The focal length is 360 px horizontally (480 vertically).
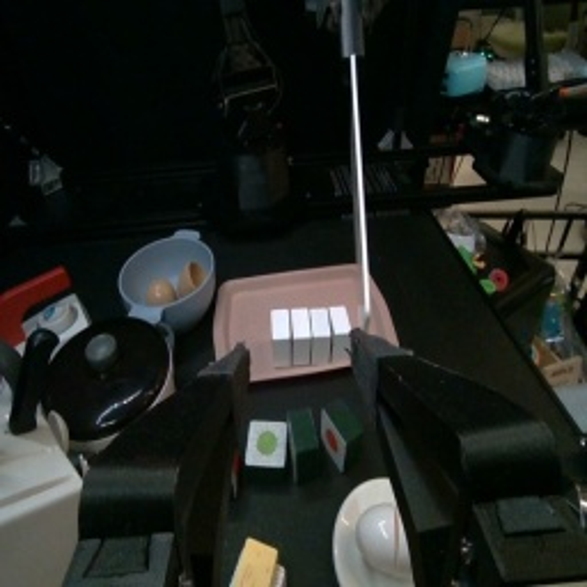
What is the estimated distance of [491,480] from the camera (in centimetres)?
7.2

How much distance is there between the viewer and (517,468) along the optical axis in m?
0.072

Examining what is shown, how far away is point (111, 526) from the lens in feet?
0.223

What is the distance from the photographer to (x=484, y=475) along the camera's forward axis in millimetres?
72

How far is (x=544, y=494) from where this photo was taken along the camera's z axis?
0.072m
